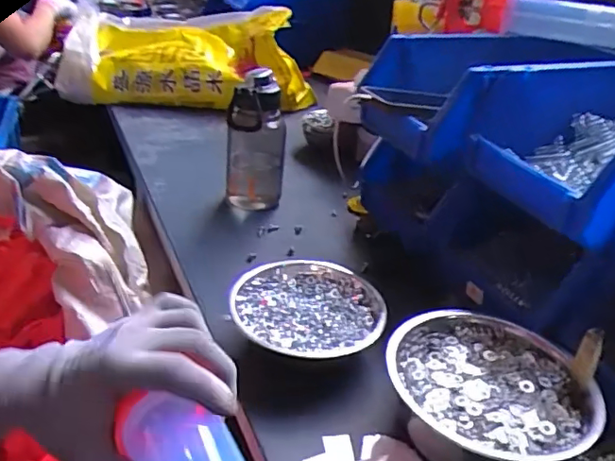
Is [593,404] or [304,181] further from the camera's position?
[304,181]

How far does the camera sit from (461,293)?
0.738 meters

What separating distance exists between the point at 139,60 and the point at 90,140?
0.340 meters

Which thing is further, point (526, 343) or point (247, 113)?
point (247, 113)

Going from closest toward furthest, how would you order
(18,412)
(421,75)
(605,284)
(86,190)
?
(18,412), (605,284), (86,190), (421,75)

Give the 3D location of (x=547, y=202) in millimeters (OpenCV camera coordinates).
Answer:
(241, -28, 557)

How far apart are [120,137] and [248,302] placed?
68.1 cm

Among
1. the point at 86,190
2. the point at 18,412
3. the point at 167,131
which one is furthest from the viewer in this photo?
the point at 167,131

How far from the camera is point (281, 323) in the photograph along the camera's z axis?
0.593m

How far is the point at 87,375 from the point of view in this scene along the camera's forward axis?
1.094 ft

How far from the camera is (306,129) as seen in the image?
1.116 metres

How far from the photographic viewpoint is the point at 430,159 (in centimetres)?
71.7

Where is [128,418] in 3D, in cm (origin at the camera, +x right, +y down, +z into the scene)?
(-10.5, 11.0, 32.9)

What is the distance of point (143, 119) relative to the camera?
123.1 cm

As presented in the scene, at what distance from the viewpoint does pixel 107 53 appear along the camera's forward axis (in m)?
1.328

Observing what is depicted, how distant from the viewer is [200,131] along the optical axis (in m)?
1.166

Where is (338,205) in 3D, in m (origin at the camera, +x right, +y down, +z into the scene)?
(0.053, -0.042, 0.942)

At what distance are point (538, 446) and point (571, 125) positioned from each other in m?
0.432

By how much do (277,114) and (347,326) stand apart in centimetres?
37.7

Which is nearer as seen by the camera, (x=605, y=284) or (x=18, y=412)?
(x=18, y=412)

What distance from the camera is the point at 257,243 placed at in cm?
83.4

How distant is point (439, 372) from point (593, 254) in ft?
0.714

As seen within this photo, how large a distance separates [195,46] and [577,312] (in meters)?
1.029
